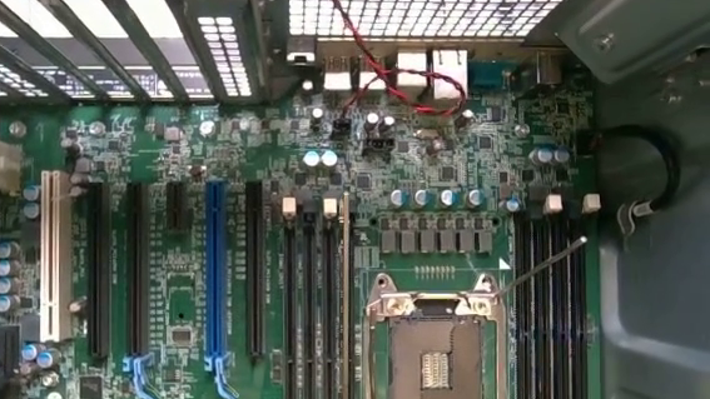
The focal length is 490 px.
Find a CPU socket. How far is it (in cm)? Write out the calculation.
Location: (435, 369)
Edge pixels: (362, 370), (506, 372)
Apparent size = sqrt((506 - 362)**2 + (372 - 370)**2) = 144 px
Physical size ~ 7.9 cm
Distance = focal length * physical size / apparent size = 490 * 7.9 / 144 = 26.9 cm
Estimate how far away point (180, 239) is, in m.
0.26
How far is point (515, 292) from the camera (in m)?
0.27
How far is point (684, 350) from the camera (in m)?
0.21
